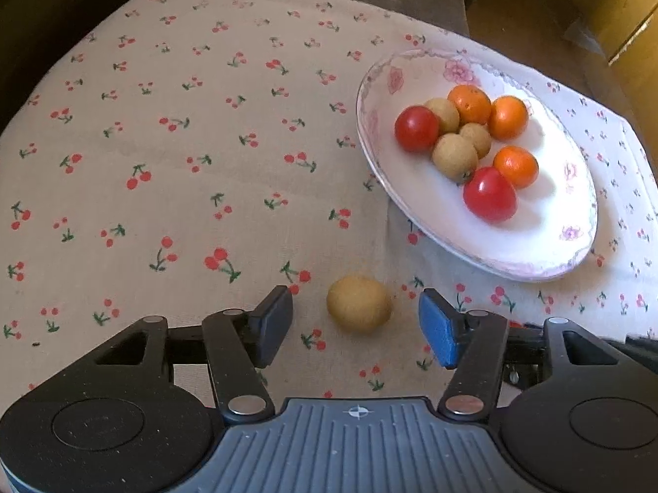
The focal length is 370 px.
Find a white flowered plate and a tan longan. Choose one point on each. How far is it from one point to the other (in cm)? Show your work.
White flowered plate: pixel (546, 253), depth ≈ 21.1 cm
Tan longan: pixel (359, 304), depth ≈ 14.8 cm
Difference across the image ≈ 11.8 cm
Depth difference = 21.1 - 14.8 = 6.3 cm
Total distance = √(difference across the image² + depth difference²) = √(11.8² + 6.3²) = 13.4 cm
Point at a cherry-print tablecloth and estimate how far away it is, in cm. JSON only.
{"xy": [162, 174], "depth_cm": 17.9}
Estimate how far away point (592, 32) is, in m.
0.913
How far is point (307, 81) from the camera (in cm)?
24.5
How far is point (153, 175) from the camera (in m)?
0.176
